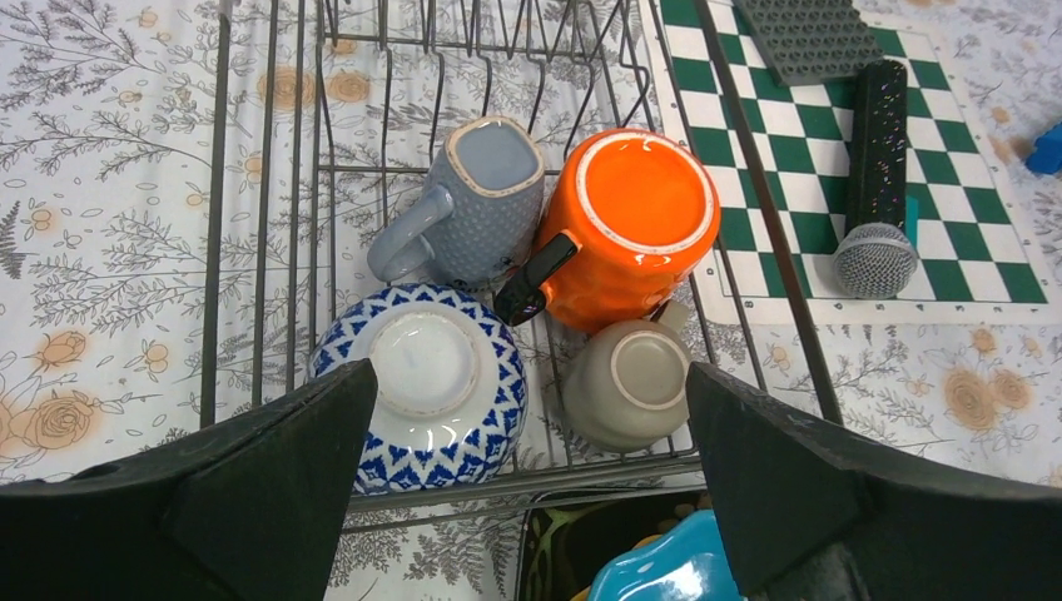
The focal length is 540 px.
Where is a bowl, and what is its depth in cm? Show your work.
Location: (430, 334)
Edges: (385, 290), (461, 482)
Size in the image = √((461 - 385)² + (482 - 290)²) = 206 px
Physical size ≈ 9.8 cm
Depth = focal length × physical size / size in the image = 540 × 9.8 / 206 = 25.7 cm
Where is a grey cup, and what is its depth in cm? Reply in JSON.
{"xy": [625, 382], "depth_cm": 25.6}
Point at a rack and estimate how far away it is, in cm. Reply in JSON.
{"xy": [559, 55], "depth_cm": 43.4}
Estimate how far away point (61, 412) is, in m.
0.272
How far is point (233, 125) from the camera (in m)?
0.352
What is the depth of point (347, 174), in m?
0.355
